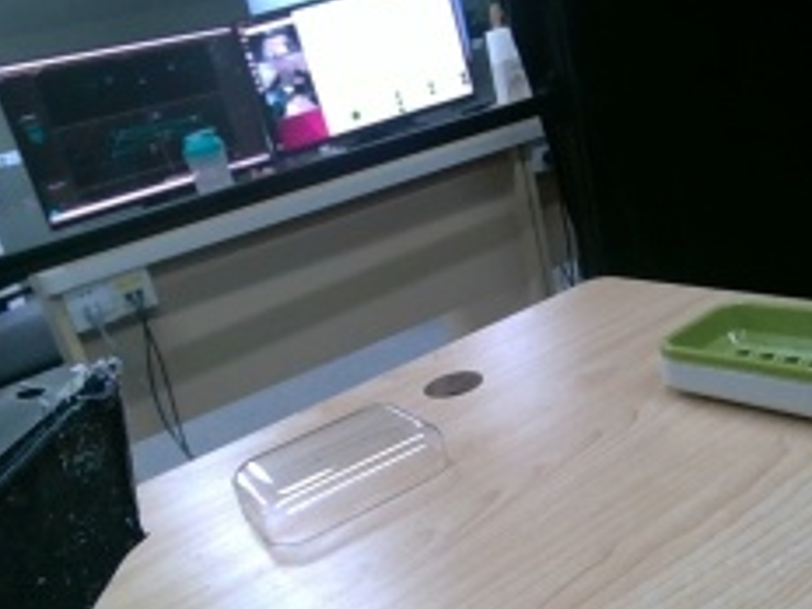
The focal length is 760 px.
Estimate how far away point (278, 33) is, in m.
1.413
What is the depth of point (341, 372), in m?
1.418
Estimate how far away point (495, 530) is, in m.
0.428
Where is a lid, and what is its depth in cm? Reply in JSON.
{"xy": [344, 470], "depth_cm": 53.3}
